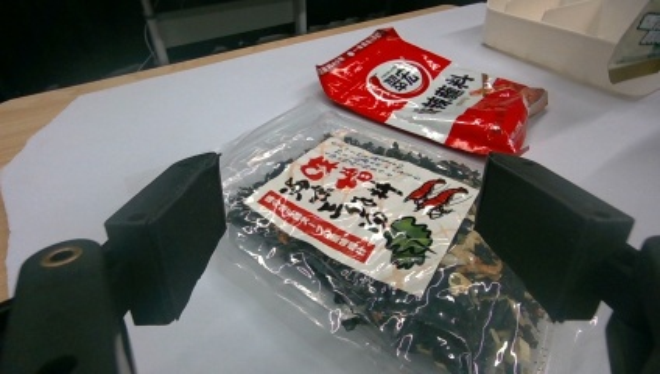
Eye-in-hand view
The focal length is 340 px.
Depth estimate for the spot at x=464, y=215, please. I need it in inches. Approximately 7.9 inches.
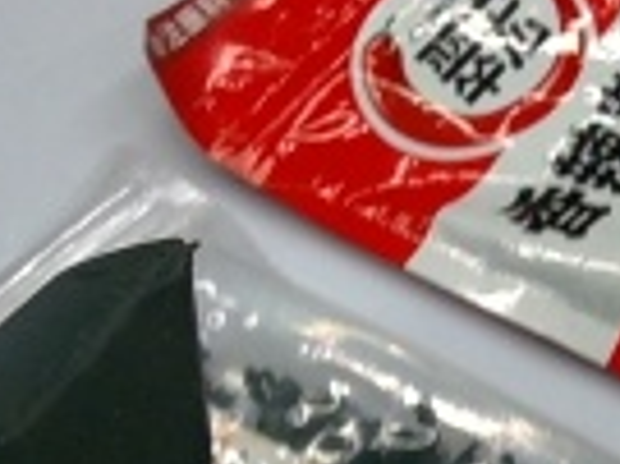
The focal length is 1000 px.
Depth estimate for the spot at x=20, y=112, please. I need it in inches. Approximately 12.4 inches.
